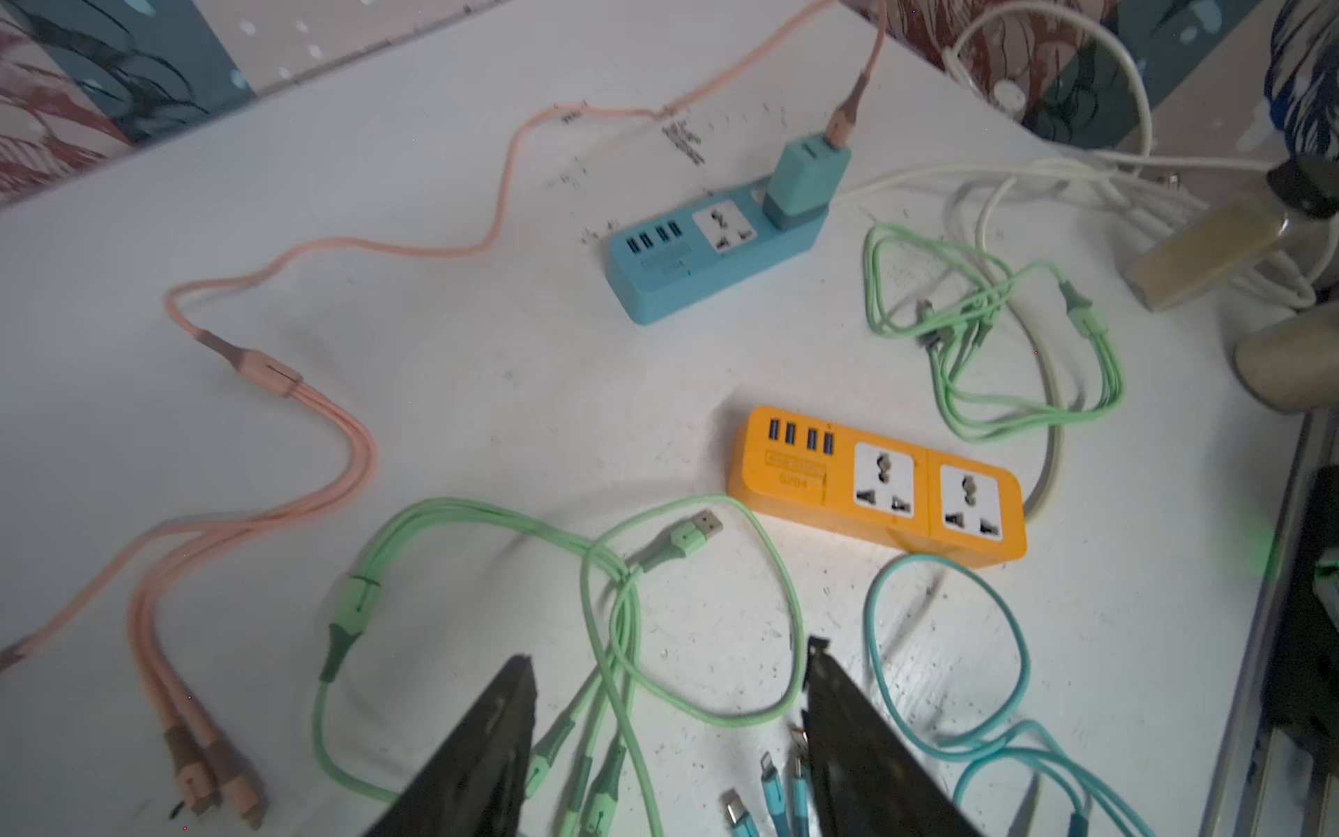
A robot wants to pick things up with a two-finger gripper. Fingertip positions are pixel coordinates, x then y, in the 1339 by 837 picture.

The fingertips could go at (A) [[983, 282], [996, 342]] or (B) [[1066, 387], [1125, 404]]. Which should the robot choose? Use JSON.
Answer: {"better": "B", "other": "off_balance"}

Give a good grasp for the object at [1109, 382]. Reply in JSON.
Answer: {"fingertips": [[1021, 389], [1126, 404]]}

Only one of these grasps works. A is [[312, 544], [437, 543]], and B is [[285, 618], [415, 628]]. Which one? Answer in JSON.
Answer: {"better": "B", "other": "slips"}

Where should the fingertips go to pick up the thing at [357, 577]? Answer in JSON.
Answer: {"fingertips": [[321, 610], [395, 595]]}

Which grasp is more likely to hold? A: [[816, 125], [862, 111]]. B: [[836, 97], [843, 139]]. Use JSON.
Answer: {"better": "A", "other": "off_balance"}

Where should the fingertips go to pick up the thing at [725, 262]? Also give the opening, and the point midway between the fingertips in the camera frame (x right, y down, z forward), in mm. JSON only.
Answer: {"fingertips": [[812, 119], [862, 114]], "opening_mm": 34, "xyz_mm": [101, -161, 277]}

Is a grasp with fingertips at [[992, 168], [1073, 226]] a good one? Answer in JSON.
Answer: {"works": true}

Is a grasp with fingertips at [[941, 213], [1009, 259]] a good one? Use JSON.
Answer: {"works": true}

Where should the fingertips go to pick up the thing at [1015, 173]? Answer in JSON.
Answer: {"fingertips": [[951, 158], [1034, 225]]}

